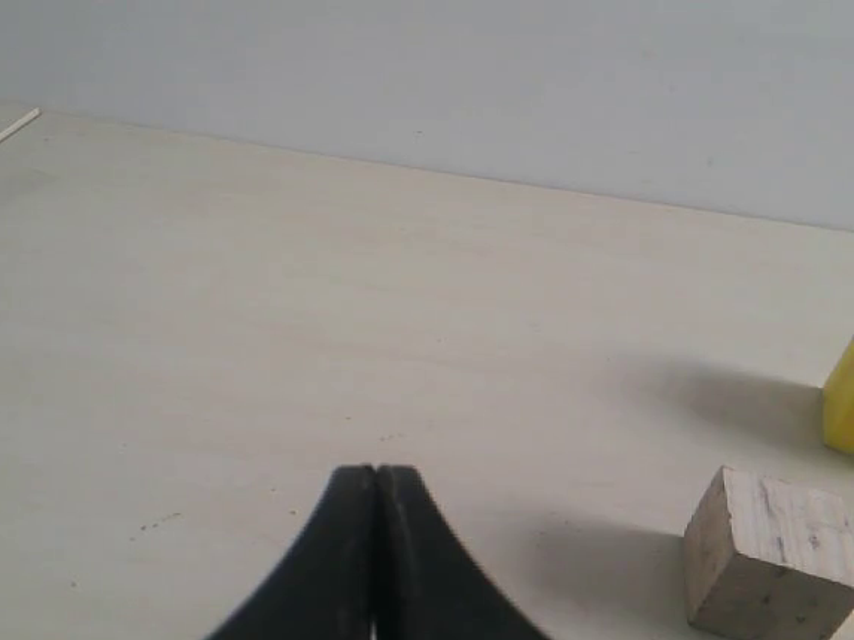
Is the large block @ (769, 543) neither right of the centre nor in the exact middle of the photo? no
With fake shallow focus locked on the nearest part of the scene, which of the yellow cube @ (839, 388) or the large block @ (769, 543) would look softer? the yellow cube
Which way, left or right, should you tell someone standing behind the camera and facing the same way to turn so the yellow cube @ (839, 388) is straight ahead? right
